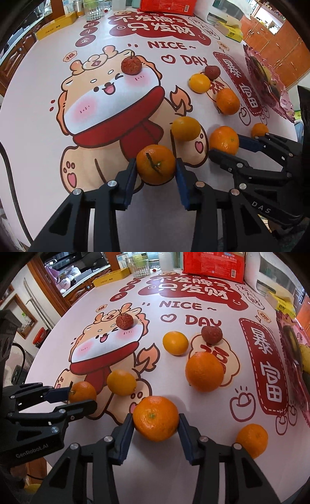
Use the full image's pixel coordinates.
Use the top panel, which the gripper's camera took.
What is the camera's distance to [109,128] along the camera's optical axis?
0.14 metres

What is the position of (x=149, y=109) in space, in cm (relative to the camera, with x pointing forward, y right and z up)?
(16.1, -0.7, 2.2)

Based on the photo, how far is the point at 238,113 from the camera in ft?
0.63

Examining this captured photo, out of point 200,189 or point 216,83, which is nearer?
point 200,189

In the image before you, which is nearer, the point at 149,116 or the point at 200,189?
the point at 200,189

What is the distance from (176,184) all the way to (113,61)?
221 mm

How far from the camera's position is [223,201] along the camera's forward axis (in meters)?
0.06

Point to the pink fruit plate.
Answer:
(279, 105)

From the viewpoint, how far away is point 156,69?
0.19m

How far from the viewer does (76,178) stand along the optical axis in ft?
0.37

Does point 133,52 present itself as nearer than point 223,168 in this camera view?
No

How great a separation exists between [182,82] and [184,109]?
0.05m

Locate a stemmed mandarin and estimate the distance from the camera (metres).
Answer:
[156, 164], 0.097 metres

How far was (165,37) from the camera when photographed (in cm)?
24.5

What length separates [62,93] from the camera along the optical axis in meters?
0.15

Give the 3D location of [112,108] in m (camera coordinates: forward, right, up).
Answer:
(0.153, -0.057, 0.025)

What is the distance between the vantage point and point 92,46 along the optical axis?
198 mm

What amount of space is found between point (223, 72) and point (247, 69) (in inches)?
6.83

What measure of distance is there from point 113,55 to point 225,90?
207 mm
